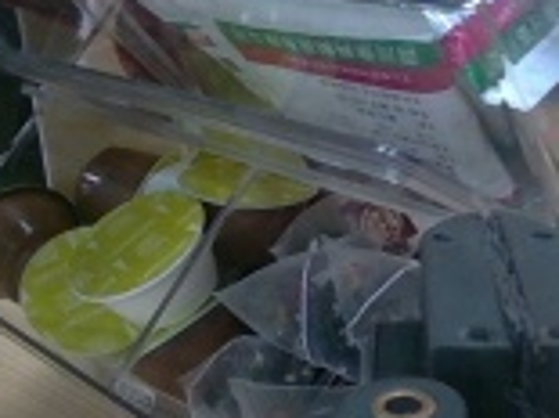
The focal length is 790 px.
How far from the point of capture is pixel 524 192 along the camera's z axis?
17.8cm

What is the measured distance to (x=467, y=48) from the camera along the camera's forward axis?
0.494 ft

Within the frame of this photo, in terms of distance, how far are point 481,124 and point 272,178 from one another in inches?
5.83

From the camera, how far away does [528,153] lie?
6.43 inches

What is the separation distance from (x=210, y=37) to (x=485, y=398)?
139mm

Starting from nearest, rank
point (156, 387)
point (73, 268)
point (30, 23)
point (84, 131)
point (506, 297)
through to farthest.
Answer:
point (506, 297) < point (156, 387) < point (73, 268) < point (30, 23) < point (84, 131)

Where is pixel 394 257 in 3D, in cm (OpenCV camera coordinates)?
(3.9, 1.6, 26.1)

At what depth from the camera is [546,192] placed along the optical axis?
173 mm

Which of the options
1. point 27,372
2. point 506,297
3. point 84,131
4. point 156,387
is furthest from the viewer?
point 27,372

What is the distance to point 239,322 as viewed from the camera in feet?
0.946

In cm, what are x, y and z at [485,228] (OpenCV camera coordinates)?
(3.2, 0.3, 11.7)

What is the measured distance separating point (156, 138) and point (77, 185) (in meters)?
0.039

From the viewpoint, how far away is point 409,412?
7.1cm

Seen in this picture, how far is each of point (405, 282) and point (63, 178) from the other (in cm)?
18.6

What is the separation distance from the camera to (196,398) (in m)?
0.278

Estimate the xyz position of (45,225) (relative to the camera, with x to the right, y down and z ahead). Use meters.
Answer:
(-0.094, 0.007, 0.345)

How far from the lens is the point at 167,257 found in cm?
27.9

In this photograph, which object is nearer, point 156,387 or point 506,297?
point 506,297

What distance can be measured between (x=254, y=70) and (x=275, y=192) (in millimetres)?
103

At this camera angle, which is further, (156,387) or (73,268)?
(73,268)

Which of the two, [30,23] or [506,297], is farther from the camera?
[30,23]

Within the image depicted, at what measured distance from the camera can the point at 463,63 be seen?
15.1cm

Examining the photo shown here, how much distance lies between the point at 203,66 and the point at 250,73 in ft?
0.118
